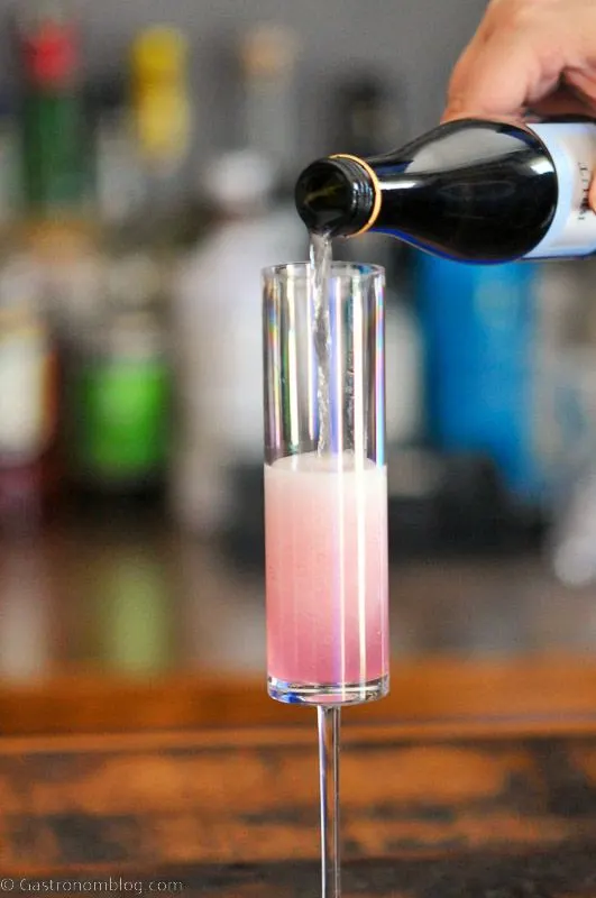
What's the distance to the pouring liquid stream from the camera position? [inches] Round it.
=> The pouring liquid stream sits about 31 inches away.
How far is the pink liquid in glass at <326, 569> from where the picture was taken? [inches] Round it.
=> Roughly 31 inches.
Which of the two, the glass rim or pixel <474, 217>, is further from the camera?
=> Pixel <474, 217>, by depth.
